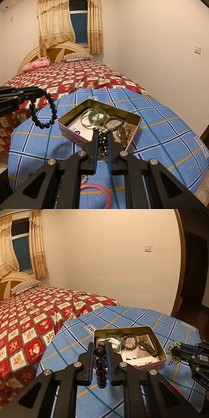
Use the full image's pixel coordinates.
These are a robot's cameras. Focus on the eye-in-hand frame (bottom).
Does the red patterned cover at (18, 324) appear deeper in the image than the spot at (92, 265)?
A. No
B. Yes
A
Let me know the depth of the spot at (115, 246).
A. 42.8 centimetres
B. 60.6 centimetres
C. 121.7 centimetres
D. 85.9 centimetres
C
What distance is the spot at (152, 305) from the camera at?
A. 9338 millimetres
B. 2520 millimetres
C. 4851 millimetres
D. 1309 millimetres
D
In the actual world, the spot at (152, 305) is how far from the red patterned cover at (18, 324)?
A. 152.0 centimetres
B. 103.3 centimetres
A
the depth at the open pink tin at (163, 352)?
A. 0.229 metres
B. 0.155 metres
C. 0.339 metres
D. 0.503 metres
A
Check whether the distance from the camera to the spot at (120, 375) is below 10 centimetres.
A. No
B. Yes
B
